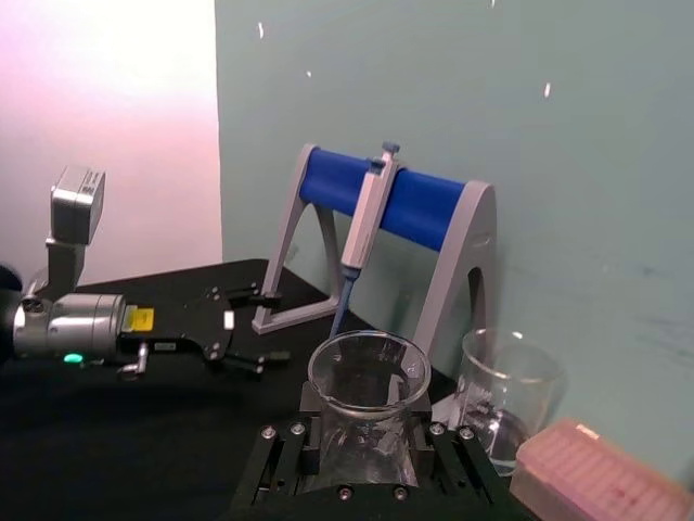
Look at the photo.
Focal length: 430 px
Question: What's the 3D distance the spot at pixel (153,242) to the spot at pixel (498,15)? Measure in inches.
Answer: Roughly 35.9 in in a straight line.

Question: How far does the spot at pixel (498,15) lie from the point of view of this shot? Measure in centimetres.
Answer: 43.3 cm or so.

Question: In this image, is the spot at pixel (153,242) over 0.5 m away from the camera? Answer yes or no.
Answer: Yes

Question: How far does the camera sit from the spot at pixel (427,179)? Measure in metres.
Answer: Somewhere near 0.430 m.

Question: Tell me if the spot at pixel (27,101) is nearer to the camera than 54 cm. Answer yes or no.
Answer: No

